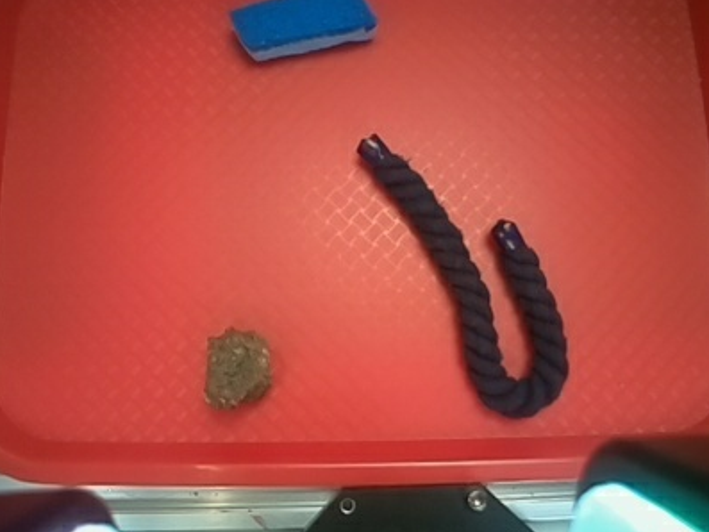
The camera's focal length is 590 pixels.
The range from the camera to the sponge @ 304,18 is 312 mm.
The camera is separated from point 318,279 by 301 mm.
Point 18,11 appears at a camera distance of 321 mm.
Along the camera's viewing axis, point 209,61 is 319 mm out.
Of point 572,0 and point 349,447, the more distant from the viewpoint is point 572,0.
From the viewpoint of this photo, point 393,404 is 292 mm away.
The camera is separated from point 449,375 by 294 mm.
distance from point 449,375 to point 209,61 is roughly 209 mm
